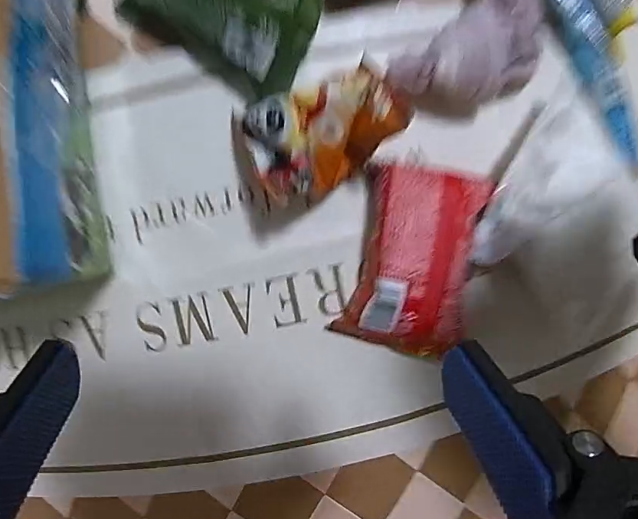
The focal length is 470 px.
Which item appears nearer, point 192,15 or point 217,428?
point 192,15

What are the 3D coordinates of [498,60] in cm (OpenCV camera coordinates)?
(10.3, -10.7, 23.2)

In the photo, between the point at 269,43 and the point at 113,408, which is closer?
the point at 269,43

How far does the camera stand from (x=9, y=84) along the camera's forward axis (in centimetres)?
14.6

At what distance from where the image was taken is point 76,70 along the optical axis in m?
0.23

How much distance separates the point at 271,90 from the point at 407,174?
8.6cm

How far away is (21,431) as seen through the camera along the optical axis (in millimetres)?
72

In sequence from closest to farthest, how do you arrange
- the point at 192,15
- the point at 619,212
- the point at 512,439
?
the point at 512,439
the point at 192,15
the point at 619,212

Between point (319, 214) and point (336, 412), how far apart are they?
11.6 cm

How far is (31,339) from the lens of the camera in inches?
9.93

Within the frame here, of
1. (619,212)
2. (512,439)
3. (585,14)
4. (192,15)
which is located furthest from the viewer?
(619,212)

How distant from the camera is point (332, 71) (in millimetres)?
260

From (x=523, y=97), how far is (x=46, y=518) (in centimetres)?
43.3

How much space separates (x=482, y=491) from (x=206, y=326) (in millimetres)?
216

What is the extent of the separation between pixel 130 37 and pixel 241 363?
8.24 inches

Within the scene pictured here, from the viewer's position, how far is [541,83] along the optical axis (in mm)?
271

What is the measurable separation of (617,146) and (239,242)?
25.5cm

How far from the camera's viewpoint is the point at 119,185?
0.829ft

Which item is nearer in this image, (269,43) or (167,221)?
(269,43)

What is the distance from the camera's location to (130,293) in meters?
0.26

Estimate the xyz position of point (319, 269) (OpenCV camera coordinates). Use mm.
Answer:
(1, 6, 264)

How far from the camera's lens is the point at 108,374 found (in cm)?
25.7

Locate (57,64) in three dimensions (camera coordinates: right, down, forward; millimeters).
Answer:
(-135, -100, 202)
